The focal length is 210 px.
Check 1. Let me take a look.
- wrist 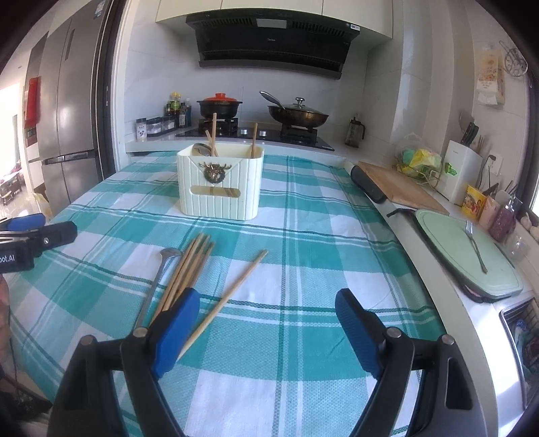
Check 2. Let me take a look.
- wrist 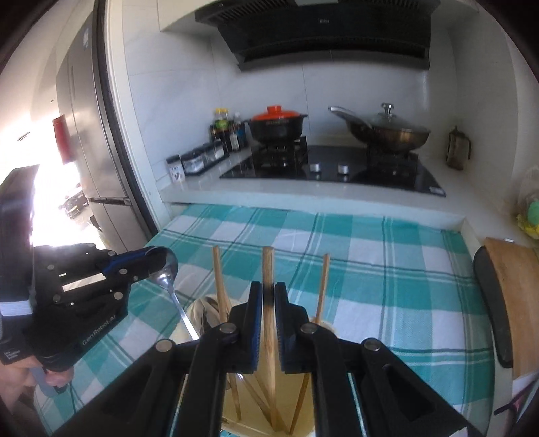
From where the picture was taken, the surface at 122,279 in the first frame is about 10 inches away.
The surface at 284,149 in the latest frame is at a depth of 29 inches.
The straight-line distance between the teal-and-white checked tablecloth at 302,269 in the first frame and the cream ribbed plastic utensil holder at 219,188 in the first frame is 8 inches.
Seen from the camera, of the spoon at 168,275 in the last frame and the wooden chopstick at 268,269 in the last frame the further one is the spoon.
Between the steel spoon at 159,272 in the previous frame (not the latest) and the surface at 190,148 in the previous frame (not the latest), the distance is 11 inches.
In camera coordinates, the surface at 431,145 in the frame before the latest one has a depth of 26 inches.
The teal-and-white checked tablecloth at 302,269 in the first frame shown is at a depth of 12 inches.
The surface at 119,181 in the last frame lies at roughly 29 inches from the camera.
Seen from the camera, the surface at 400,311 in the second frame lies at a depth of 11 inches.
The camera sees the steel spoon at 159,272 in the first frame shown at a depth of 11 inches.
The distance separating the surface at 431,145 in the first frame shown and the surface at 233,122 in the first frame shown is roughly 41 inches.
